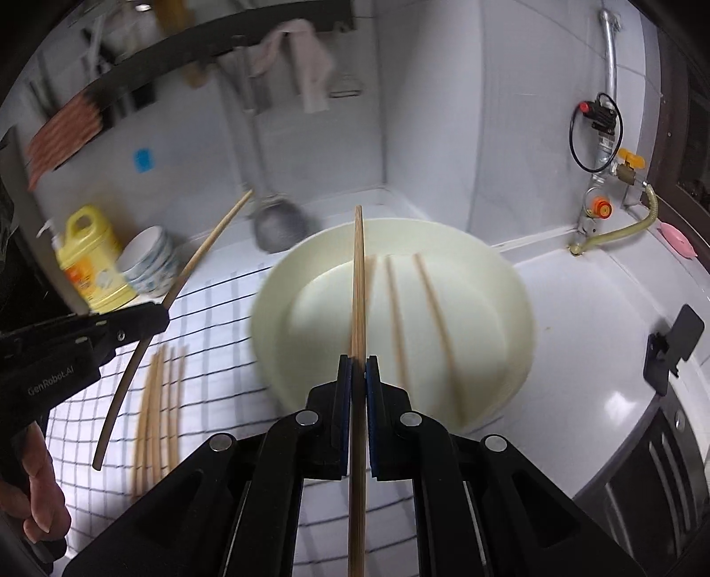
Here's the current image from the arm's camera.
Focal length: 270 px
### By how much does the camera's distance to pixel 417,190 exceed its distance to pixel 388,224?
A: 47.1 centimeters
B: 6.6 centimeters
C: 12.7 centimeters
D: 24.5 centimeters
B

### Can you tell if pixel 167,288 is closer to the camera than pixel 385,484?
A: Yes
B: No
B

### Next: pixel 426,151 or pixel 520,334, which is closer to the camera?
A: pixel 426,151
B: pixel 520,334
B

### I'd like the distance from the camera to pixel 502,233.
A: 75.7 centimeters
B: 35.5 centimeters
B

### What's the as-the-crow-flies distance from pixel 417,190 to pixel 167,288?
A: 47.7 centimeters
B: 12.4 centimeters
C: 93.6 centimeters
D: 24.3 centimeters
A

